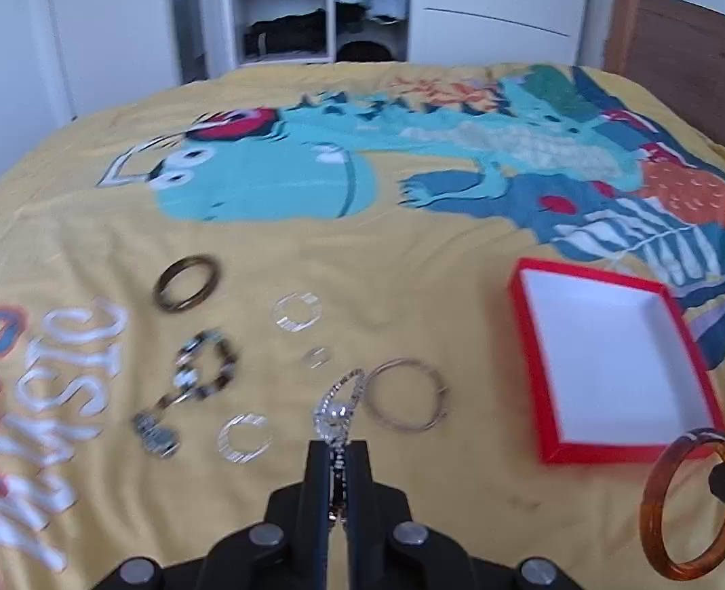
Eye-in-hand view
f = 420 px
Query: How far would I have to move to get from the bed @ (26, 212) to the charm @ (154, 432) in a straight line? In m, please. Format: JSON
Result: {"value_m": 0.558}
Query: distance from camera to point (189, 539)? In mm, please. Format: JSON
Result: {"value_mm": 227}
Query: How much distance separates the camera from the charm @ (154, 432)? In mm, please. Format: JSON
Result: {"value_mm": 289}
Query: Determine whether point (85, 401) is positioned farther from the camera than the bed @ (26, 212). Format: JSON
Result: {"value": false}
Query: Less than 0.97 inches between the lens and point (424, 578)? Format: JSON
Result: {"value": false}
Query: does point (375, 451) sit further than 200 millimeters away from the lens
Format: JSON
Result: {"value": true}
